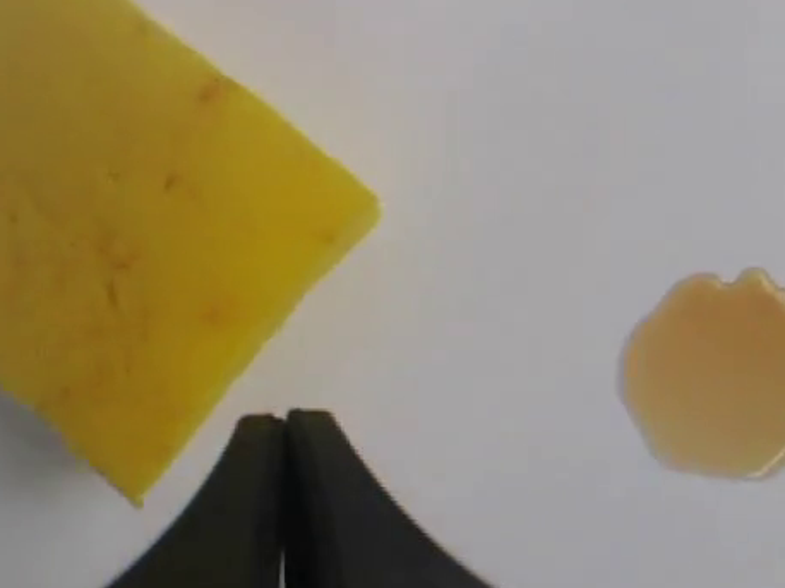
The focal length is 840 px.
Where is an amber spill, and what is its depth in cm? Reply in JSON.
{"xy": [724, 374], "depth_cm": 23.7}
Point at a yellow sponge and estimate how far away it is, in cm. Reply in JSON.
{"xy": [95, 227], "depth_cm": 20.9}
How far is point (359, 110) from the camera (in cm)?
25.6
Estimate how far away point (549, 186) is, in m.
0.246
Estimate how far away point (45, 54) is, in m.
0.212
